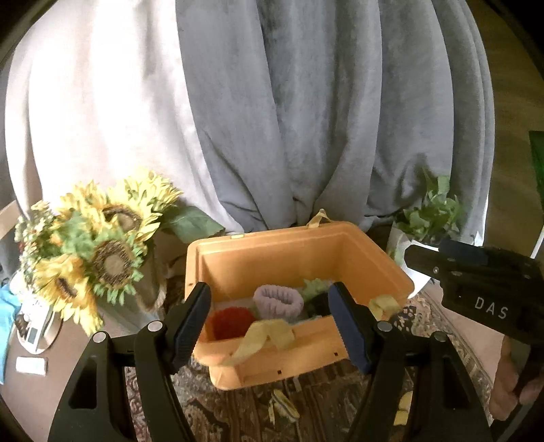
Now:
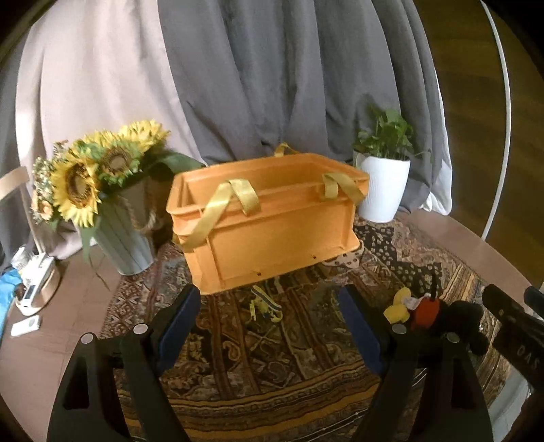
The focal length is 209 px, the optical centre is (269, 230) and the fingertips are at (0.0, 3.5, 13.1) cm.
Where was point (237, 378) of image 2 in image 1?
out of view
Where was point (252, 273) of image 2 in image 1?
[273, 371]
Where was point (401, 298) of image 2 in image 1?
[407, 404]
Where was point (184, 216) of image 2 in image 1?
[210, 354]
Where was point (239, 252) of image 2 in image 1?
[262, 361]
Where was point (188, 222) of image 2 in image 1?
[214, 358]
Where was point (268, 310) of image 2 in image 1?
[286, 416]
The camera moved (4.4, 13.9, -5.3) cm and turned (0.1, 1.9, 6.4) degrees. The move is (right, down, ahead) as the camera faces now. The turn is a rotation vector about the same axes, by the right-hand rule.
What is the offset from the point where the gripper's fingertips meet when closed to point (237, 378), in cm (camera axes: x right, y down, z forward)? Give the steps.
In image 1: out of view, so can't triangulate
Depth by eye ≈ 18.3 cm
Right of the camera ≈ -3.5 cm
Down from the camera ≈ 16.0 cm
From the fingertips = (right, down, depth) − fingertips = (-3.5, 16.0, 18.3) − (0.0, 3.5, 13.1) = (-3.5, 12.5, 5.2) cm
Is that point where the fingertips would close? no
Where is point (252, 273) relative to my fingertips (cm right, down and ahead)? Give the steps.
In image 1: (273, 371)
Lens distortion: too large to triangulate
Depth by eye ≈ 30.8 cm
Right of the camera = (x − centre x) × depth / focal length = (252 − 269) × 30.8 / 209 = -2.5 cm
Down from the camera = (y − centre y) × depth / focal length = (273 − 230) × 30.8 / 209 = 6.3 cm
From the fingertips = (right, down, depth) − fingertips = (-2.5, 6.3, 30.8) − (0.0, 3.5, 13.1) = (-2.5, 2.8, 17.7) cm
Is that point where the fingertips would close? no
